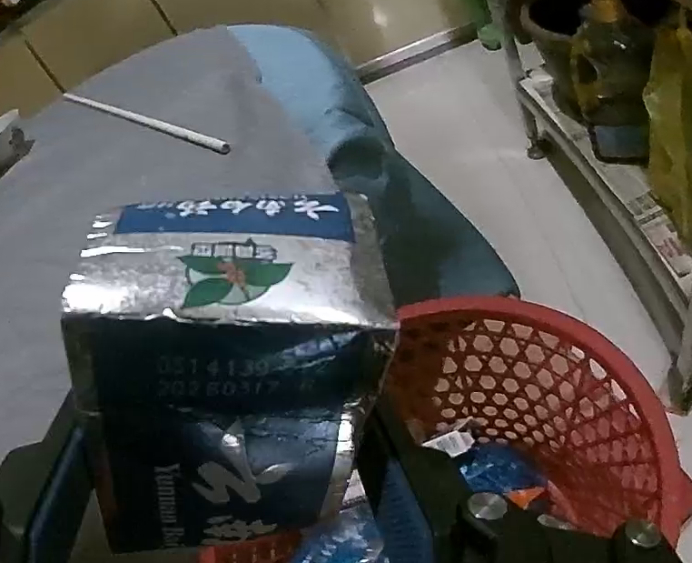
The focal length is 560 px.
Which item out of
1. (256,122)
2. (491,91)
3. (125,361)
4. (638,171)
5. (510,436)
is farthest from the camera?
(491,91)

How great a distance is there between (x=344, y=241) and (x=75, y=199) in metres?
0.49

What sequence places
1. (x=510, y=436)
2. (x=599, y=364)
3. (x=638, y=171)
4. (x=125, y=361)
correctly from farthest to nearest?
(x=638, y=171)
(x=510, y=436)
(x=599, y=364)
(x=125, y=361)

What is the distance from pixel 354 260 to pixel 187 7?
161.6 centimetres

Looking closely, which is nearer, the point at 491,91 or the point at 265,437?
the point at 265,437

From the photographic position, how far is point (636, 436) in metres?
0.25

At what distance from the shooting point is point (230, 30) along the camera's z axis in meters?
0.67

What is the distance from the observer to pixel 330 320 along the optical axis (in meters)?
0.09

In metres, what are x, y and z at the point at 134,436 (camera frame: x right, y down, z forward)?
(-0.036, 0.028, 0.091)

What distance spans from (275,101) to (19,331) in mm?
284

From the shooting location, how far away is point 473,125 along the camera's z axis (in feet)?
4.46

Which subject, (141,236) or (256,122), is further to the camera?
(256,122)

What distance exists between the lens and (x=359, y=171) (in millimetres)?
372

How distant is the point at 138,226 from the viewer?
0.316 ft

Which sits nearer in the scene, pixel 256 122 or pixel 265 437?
pixel 265 437

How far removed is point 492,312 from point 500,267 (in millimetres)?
188

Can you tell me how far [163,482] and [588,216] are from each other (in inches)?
42.81

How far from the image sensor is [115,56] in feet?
4.96

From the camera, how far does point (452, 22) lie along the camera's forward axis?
1576 millimetres

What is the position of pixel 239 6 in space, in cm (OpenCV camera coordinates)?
(-28.1, -79.4, 145.9)

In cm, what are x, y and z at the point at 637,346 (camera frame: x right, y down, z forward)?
(48.6, 11.0, 82.5)

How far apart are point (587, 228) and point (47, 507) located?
3.581ft

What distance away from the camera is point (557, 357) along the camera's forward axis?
0.30m
